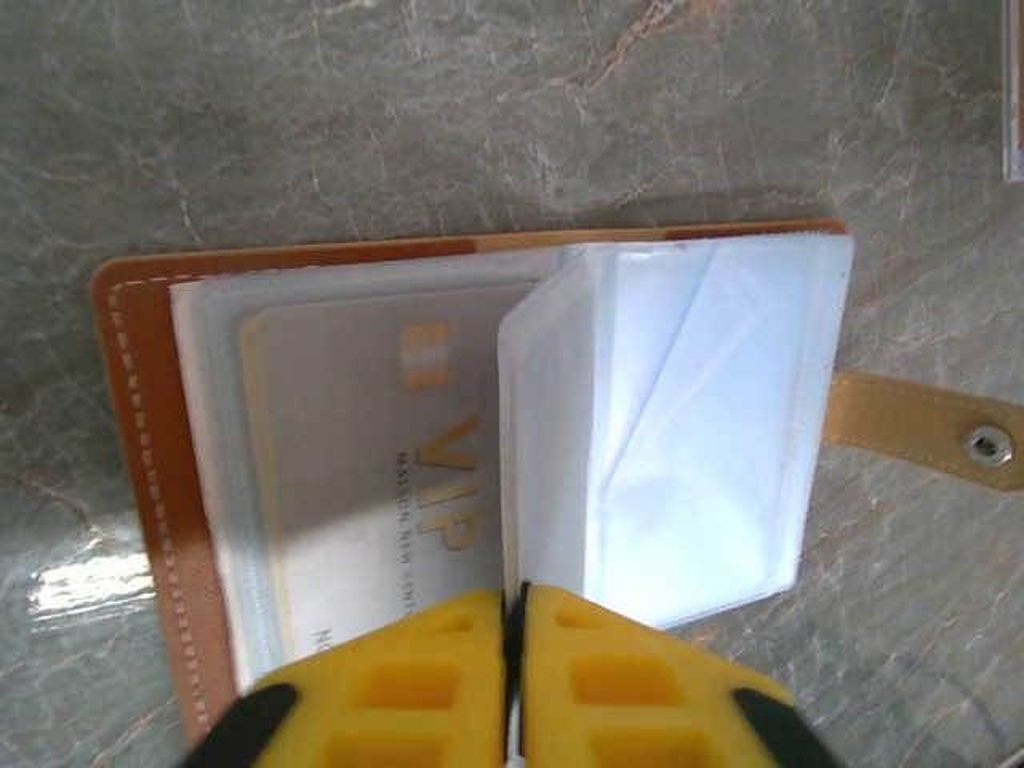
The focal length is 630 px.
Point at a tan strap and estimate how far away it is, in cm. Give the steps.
Position in the image: (928, 434)
Endpoints: (921, 465), (938, 388)
Span in the image = sqrt((938 - 921)^2 + (465 - 388)^2) = 79 px
Actual span ≈ 2.0 cm
Distance from the camera = focal length * actual span / span in the image = 630 * 2.0 / 79 = 15.9 cm
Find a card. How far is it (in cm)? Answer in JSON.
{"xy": [360, 464], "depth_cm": 10.5}
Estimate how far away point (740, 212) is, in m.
0.143
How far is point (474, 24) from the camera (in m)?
0.103
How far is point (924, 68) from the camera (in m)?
0.158
